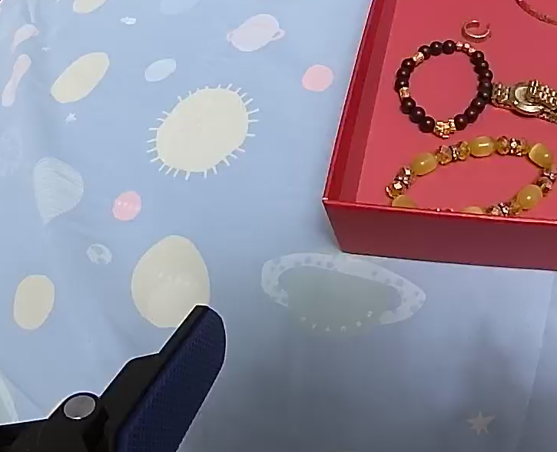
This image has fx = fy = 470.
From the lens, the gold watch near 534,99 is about 21.6 cm away.
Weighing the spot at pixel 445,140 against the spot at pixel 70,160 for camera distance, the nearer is the spot at pixel 445,140.
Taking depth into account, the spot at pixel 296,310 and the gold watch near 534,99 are 16.4 cm apart.
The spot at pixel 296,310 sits 21.0 cm from the camera.
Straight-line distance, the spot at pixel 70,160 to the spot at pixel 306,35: 17.6 cm.
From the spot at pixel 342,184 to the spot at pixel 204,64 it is 15.8 cm.
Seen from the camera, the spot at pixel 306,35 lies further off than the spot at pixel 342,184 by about 9.6 cm.
